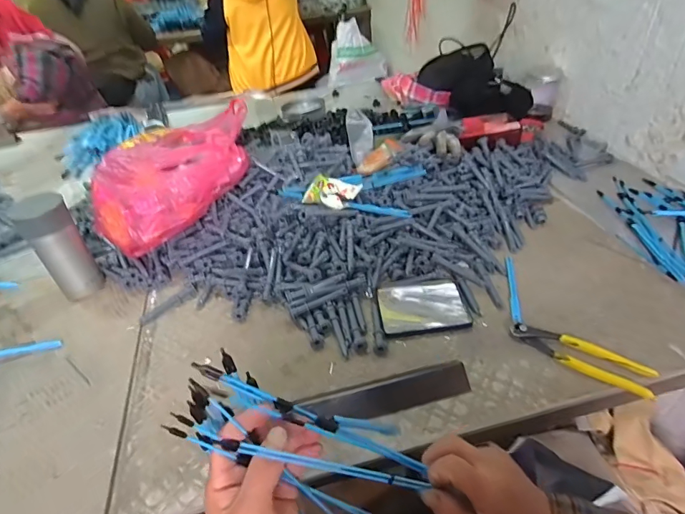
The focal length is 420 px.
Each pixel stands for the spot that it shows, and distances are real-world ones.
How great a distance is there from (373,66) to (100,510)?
82.83 inches

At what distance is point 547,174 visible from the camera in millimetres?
850

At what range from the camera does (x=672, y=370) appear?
0.501 m

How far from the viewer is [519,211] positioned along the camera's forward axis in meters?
0.764

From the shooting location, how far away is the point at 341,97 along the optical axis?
1318 millimetres

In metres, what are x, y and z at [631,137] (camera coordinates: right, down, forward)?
(0.600, -0.249, 0.866)

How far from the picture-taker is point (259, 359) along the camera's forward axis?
22.50 inches

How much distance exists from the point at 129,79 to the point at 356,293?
1.875 meters

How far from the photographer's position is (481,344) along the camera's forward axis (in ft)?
1.855

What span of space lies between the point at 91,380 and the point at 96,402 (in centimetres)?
4.2

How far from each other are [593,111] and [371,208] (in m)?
0.611

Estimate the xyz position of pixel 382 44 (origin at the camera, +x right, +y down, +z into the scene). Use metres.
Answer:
(0.203, -1.082, 2.117)

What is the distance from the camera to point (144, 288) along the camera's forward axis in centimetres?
70.3

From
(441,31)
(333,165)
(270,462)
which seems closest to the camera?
(270,462)

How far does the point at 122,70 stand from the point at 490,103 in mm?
1734

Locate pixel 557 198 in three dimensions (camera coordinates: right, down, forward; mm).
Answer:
(416, -113, 806)

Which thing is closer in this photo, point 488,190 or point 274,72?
point 488,190

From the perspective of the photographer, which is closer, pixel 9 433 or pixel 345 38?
pixel 9 433

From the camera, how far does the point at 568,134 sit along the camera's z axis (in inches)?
38.72

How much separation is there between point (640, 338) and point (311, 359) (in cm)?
43.2

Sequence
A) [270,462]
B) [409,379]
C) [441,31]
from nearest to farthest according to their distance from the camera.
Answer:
1. [270,462]
2. [409,379]
3. [441,31]

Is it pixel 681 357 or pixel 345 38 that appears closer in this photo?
pixel 681 357

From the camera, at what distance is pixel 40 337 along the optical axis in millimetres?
637
